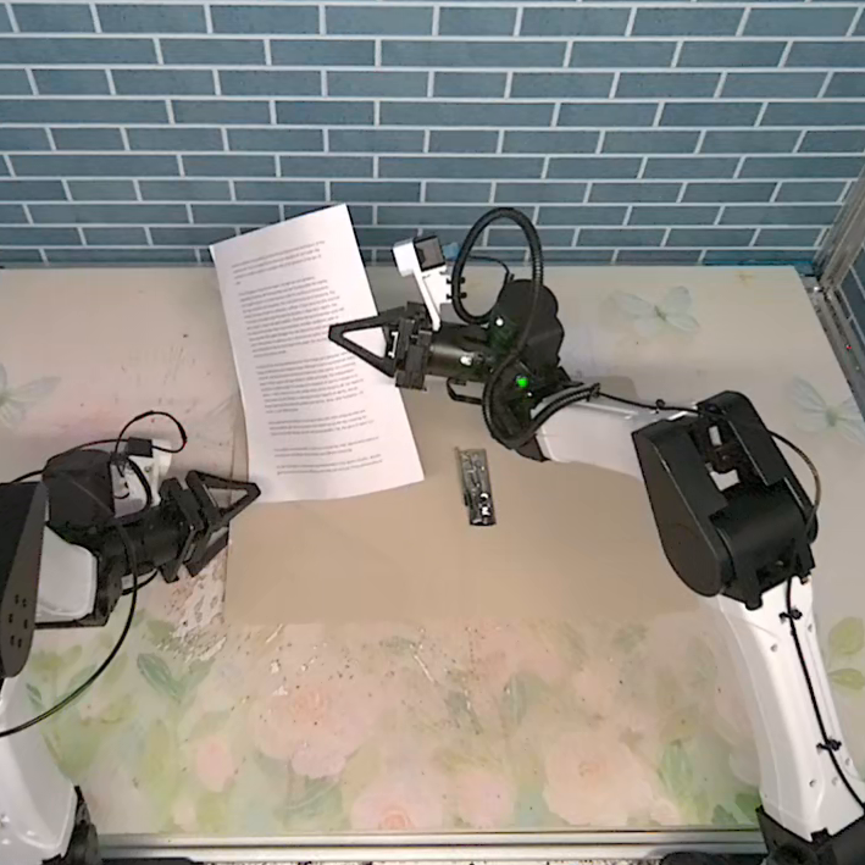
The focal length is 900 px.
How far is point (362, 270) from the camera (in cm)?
89.8
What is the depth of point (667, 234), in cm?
125.1
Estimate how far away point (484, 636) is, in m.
0.910
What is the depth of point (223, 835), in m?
0.801
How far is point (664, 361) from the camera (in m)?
1.151
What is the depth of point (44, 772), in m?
0.637
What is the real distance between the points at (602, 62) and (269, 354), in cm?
51.0
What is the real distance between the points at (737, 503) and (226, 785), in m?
0.519
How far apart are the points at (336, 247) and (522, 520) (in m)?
0.364
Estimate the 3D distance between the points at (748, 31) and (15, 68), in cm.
83.7
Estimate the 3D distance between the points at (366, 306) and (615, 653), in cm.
42.7
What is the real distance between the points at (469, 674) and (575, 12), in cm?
70.9
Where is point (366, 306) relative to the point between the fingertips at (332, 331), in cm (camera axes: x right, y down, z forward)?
3.5, -2.5, -0.7
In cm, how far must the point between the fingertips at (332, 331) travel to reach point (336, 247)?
8.6
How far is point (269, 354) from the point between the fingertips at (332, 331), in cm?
9.0
